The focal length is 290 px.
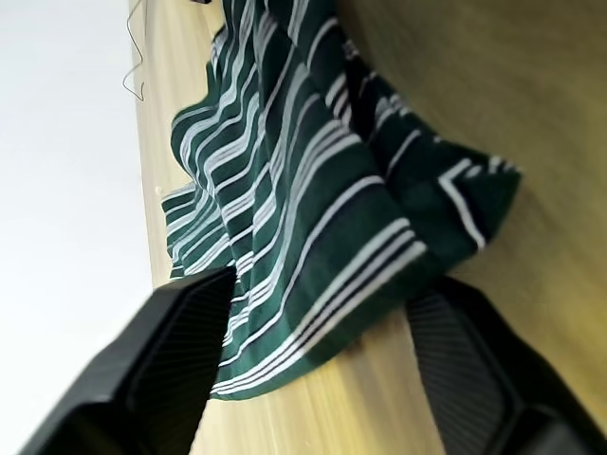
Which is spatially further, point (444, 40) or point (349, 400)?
point (349, 400)

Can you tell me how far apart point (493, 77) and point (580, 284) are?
5.9 cm

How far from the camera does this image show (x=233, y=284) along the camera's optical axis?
9.1 centimetres

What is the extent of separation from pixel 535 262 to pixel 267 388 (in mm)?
138

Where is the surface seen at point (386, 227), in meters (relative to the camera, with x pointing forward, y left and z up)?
(0.087, -0.024, 0.006)

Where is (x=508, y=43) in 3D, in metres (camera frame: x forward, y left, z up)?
(0.077, -0.054, 0.055)

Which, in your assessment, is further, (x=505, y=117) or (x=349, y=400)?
(x=349, y=400)

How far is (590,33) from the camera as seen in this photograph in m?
0.062

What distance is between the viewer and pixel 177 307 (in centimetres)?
6.5

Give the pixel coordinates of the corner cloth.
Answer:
(323, 255)

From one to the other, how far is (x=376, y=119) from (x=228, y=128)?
142 mm

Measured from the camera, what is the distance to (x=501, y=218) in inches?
2.97

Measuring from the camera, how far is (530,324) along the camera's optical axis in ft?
0.241

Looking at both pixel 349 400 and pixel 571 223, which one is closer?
pixel 571 223

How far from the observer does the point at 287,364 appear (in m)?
0.139

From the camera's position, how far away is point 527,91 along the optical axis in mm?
73

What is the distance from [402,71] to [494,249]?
0.071 meters

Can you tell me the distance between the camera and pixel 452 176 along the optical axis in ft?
0.270
